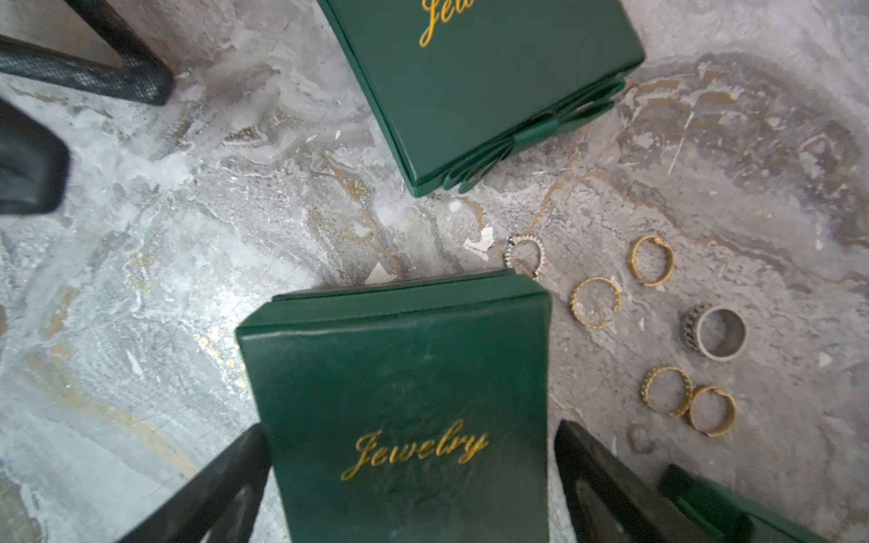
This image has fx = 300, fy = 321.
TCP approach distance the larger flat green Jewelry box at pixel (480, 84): 49 millimetres
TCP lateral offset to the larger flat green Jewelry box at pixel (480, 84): Right: 19 millimetres
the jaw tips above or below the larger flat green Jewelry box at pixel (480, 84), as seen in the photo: Below
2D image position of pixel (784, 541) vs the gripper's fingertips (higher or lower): Lower
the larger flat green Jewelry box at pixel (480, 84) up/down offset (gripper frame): Up: 93 millimetres
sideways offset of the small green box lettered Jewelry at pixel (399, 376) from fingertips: Left: 5 millimetres
